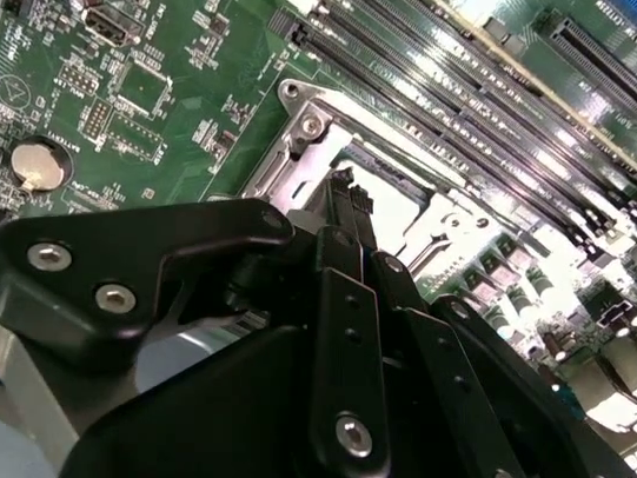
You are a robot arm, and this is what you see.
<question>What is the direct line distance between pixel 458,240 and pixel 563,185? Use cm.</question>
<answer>4.5 cm</answer>
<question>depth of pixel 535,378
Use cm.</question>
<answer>10.3 cm</answer>
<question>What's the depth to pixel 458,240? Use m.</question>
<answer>0.197 m</answer>
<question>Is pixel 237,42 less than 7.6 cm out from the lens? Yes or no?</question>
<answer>no</answer>
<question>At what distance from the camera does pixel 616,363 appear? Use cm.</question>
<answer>21.7 cm</answer>
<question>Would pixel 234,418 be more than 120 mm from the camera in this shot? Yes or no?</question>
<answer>no</answer>
